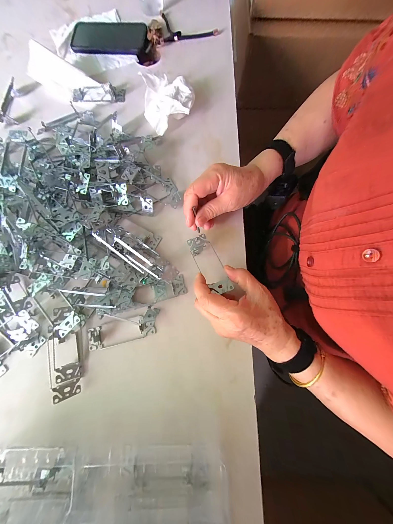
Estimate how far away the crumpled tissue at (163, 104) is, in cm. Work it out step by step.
Edge pixels: (162, 74), (162, 135)
Actual size ~ 12.2 cm
Apparent size = 135 - 74 = 61 px
Focal length ~ 180 px
Distance from the camera = focal length * actual size / apparent size = 180 * 12.2 / 61 = 36.0 cm
